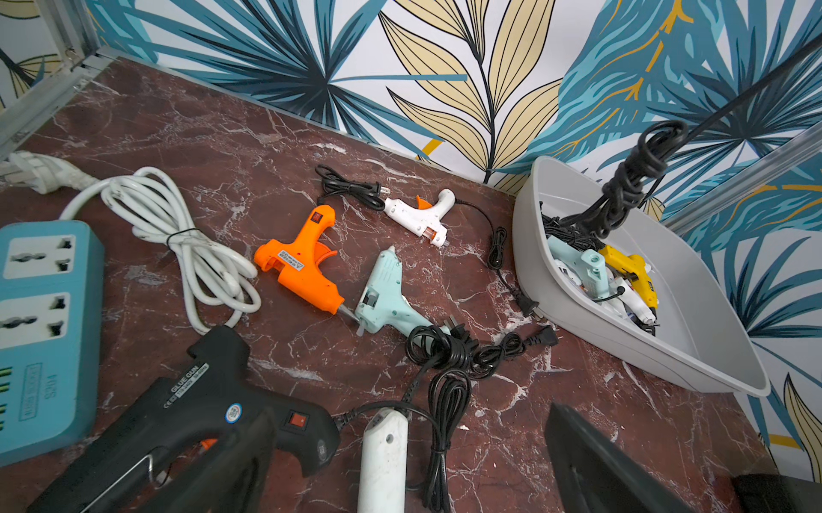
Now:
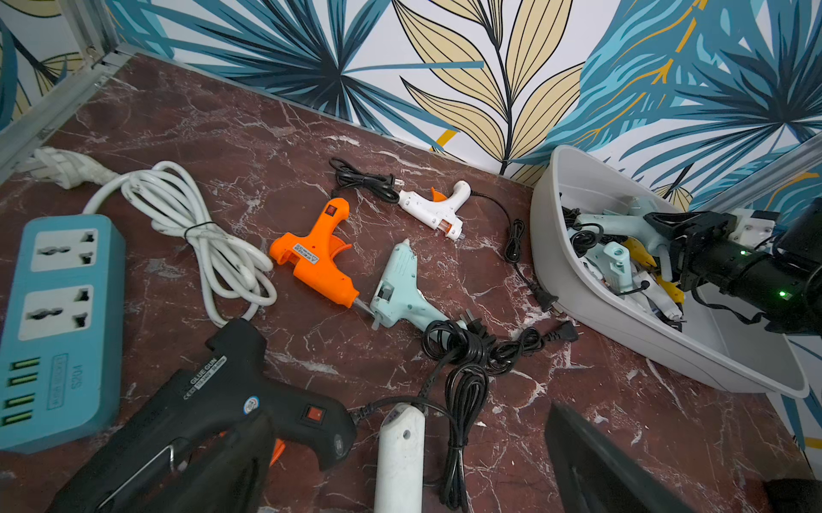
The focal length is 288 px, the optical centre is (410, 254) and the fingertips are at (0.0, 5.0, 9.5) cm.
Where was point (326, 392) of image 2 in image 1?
[310, 398]
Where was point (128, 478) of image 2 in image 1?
[104, 490]
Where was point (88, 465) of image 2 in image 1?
[62, 477]
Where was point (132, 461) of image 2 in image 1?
[108, 471]
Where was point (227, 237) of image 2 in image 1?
[211, 244]
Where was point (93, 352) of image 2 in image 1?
[68, 362]
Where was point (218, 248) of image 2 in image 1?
[201, 254]
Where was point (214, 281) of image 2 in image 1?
[197, 288]
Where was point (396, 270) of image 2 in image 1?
[381, 276]
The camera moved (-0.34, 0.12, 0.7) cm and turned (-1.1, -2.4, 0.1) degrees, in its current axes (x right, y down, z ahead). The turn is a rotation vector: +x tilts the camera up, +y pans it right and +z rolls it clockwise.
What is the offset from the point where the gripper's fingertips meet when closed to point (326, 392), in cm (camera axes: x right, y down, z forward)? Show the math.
Same point in image 1: (310, 398)
Lens distortion: small
Corrected for the turn = (310, 398) rotated by (1.1, 2.4, -0.1) degrees = (324, 389)
Parallax in y = 389 − 392 = -3 px, too small to triangulate
Depth by eye ≈ 27.0 cm
Right of the camera ≈ -7.9 cm
Down from the camera ≈ 12.1 cm
From the fingertips = (right, down, depth) − fingertips = (-7.9, 12.1, 27.0) − (0.0, 5.0, 9.5) = (-7.9, 7.1, 17.5) cm
Between the fingers? no
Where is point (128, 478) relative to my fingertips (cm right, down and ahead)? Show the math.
Same point in image 1: (104, 490)
Lens distortion: small
Corrected for the turn = (104, 490) rotated by (1.1, 2.4, -0.1) degrees = (133, 472)
Parallax in y = 472 − 478 = -6 px, too small to triangulate
Depth by eye ≈ 17.7 cm
Right of the camera ≈ -17.4 cm
Down from the camera ≈ 12.9 cm
From the fingertips = (right, down, depth) − fingertips = (-17.4, 12.9, 17.7) − (0.0, 5.0, 9.5) = (-17.4, 7.9, 8.2) cm
Between the fingers? no
